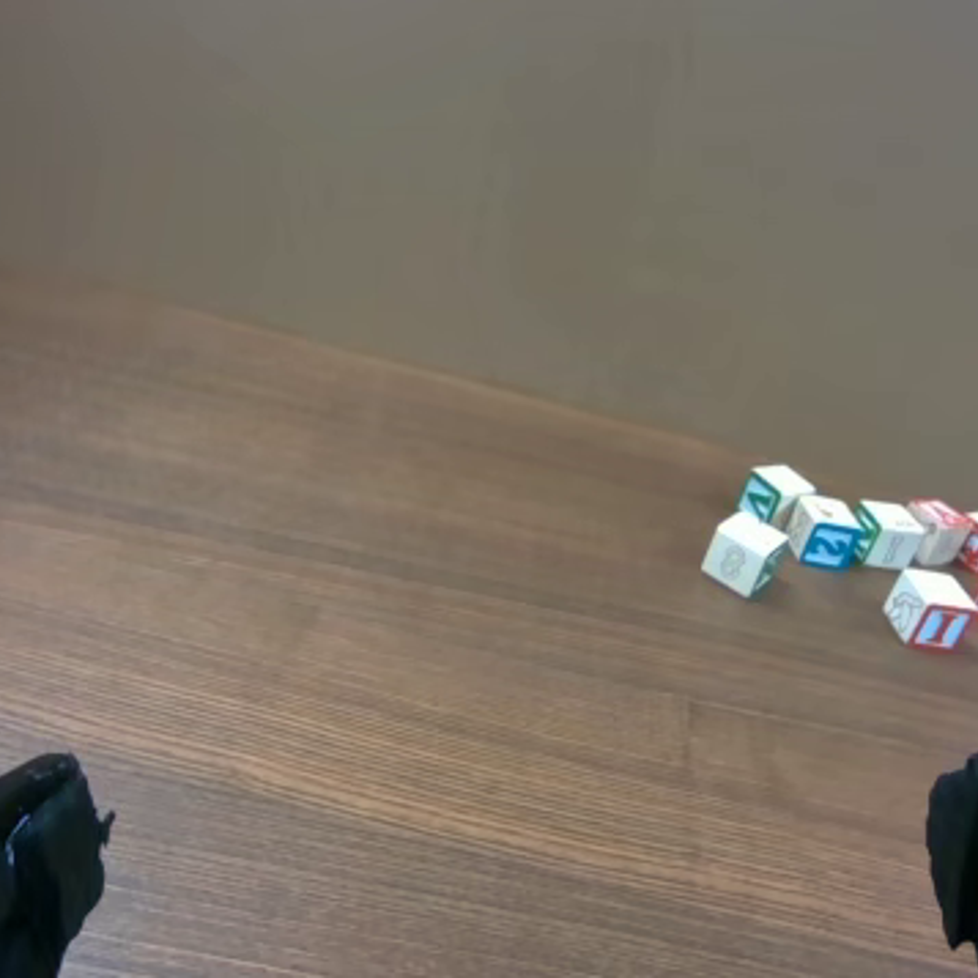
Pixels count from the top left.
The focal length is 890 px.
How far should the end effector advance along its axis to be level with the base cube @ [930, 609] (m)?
The base cube @ [930, 609]: 0.314 metres.
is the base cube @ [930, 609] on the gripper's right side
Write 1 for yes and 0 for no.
1
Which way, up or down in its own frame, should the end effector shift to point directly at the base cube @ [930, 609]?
To aim directly at the base cube @ [930, 609], the end effector must shift, in its own frame, down.
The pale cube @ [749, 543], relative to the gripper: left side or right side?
Right!
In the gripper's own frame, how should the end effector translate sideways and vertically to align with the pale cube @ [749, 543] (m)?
It's 0.114 metres to the right and 0.159 metres down in the gripper's frame.
